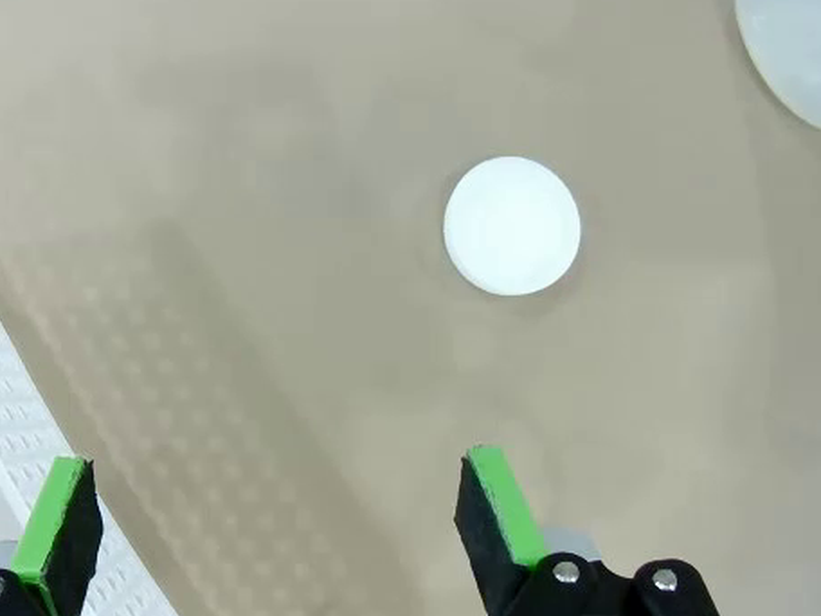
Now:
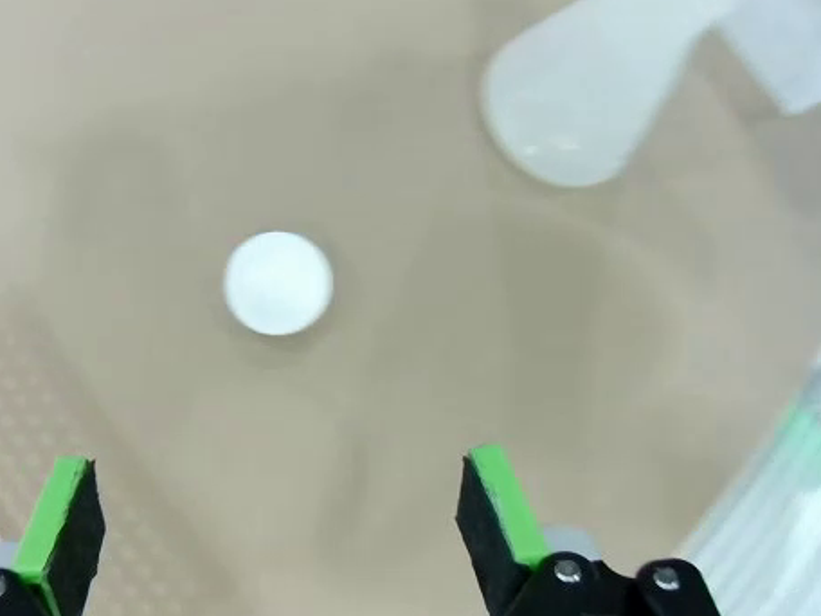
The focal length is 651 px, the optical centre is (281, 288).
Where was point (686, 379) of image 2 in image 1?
out of view
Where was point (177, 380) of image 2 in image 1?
[373, 349]
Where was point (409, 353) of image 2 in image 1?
[662, 328]
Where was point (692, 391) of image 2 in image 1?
out of view
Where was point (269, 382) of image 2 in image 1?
[492, 357]
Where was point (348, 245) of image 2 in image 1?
[595, 183]
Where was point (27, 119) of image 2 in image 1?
[177, 6]
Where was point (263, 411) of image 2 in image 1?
[482, 395]
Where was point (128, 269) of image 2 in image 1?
[312, 198]
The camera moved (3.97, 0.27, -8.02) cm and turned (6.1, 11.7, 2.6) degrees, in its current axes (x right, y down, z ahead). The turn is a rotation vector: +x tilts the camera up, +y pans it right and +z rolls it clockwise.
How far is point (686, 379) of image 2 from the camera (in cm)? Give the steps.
Same point in image 1: out of view, so can't triangulate
Depth by eye: about 35.5 cm
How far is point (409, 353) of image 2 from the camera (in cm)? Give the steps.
Same point in image 1: (662, 328)
Lens distortion: too large to triangulate
Depth by eye: about 34.3 cm
